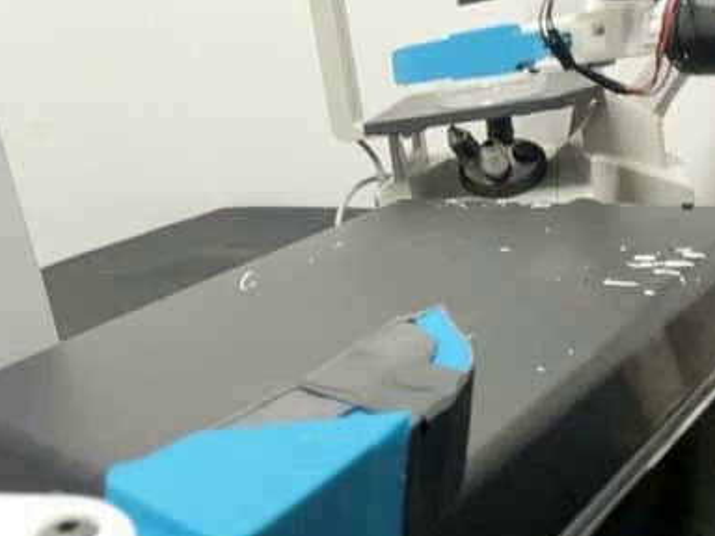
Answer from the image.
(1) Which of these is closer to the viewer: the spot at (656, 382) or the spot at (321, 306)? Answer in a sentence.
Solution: The spot at (656, 382) is closer.
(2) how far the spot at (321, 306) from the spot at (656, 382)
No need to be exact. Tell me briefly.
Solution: Around 16 cm, point to point.
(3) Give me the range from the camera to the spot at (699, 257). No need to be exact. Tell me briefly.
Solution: Somewhere near 39 cm.
